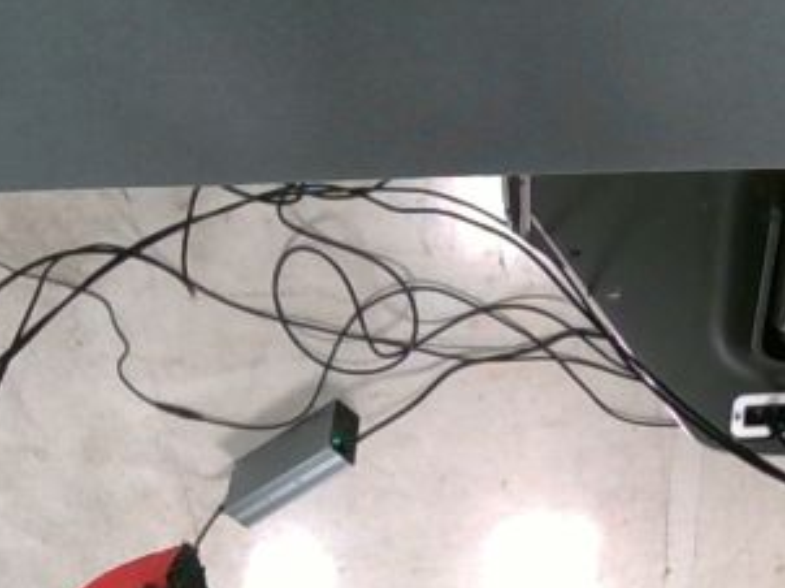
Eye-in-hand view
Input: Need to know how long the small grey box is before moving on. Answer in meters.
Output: roughly 0.23 m
